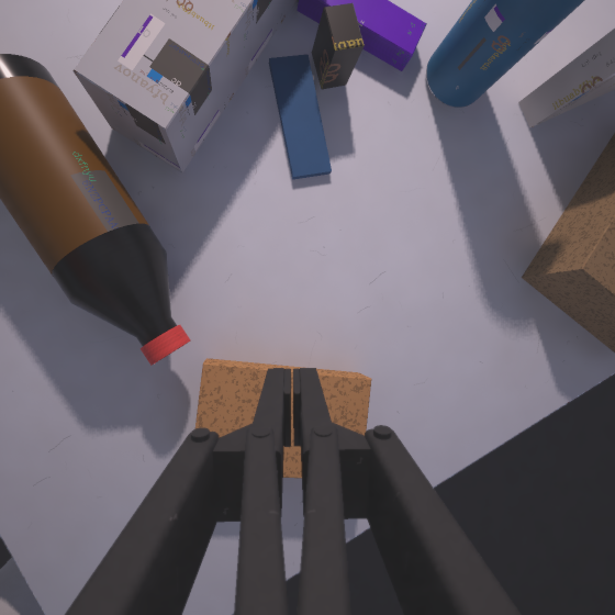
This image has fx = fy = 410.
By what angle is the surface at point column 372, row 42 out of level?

around 90 deg

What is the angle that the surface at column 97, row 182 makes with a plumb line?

around 46 deg

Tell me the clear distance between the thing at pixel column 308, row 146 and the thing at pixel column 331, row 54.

around 0.2 inches

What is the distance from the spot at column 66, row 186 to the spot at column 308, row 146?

around 6.8 inches

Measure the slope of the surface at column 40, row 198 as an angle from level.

around 13 deg

